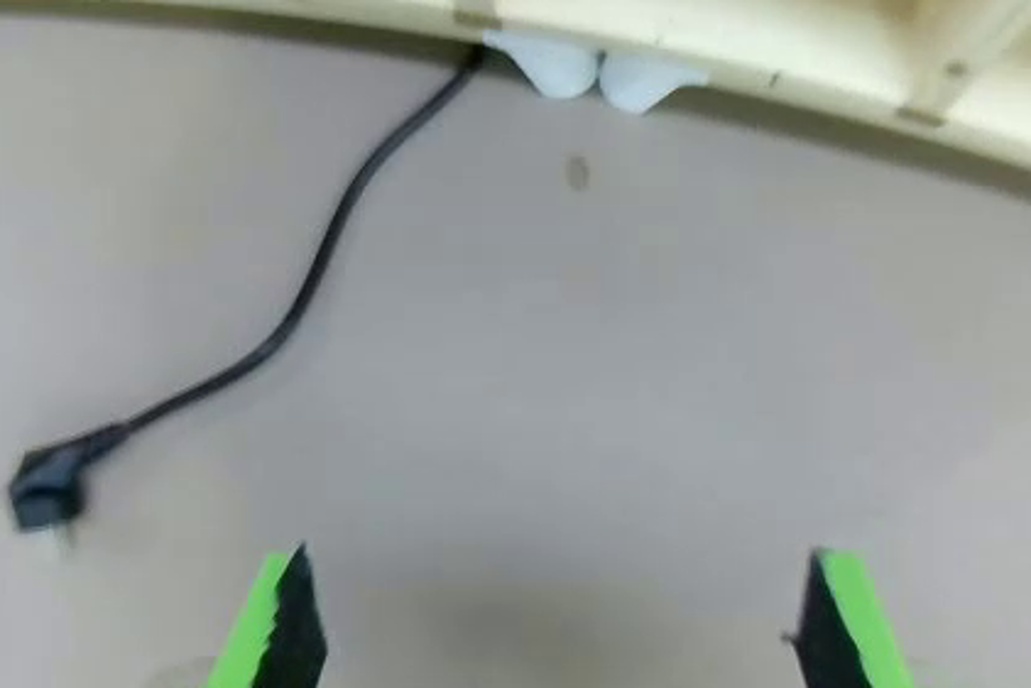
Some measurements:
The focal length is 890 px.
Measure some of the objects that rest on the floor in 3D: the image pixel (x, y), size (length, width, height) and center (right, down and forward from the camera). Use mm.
1. black power plug: [47, 490], [63, 34, 34], [-208, 61, 375] mm

